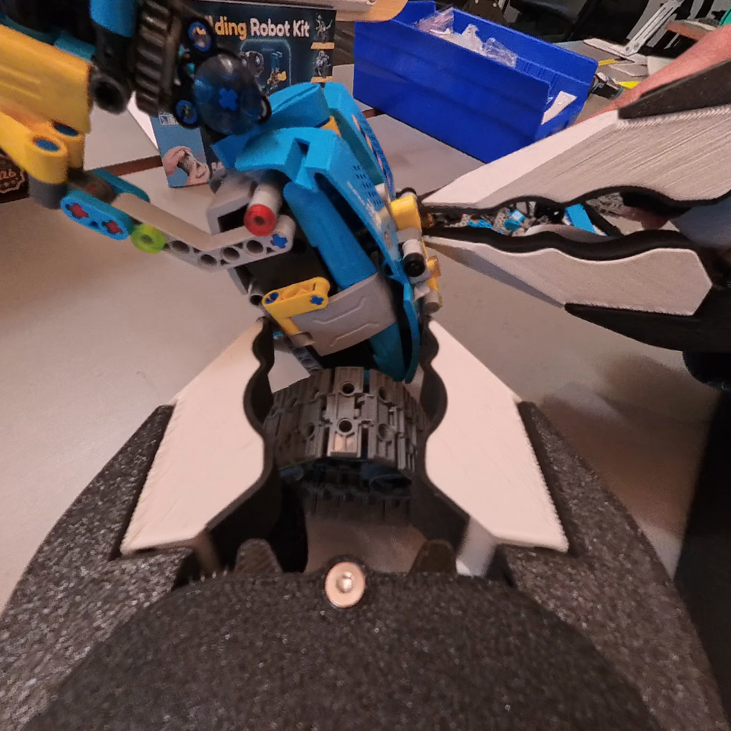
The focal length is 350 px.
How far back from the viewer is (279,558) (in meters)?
0.169

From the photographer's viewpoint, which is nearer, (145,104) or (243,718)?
(243,718)

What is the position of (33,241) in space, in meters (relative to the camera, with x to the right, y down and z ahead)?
(-0.246, -0.092, 0.247)

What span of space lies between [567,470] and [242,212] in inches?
4.11

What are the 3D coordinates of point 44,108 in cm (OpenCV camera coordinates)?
(-7.4, -5.9, 7.6)

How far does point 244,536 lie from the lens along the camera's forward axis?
0.068 meters

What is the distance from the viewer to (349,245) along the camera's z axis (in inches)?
4.24

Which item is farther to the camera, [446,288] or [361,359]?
[446,288]

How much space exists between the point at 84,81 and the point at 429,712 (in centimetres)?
12.7

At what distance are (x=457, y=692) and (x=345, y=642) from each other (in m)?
0.014

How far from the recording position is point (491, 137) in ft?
1.471

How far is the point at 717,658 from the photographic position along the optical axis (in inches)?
6.64

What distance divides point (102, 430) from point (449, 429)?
0.192m

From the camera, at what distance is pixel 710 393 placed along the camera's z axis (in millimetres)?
297

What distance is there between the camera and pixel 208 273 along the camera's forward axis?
264mm

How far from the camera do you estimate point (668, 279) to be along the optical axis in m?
0.126

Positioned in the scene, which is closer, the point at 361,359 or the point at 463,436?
the point at 463,436

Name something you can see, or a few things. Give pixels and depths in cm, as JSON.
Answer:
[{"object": "dark printed kit box", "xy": [266, 40], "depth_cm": 29.1}, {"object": "grey track", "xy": [343, 422], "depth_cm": 13.0}, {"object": "table", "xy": [43, 345], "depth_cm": 20.5}, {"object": "blue bin", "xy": [453, 76], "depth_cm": 42.9}]
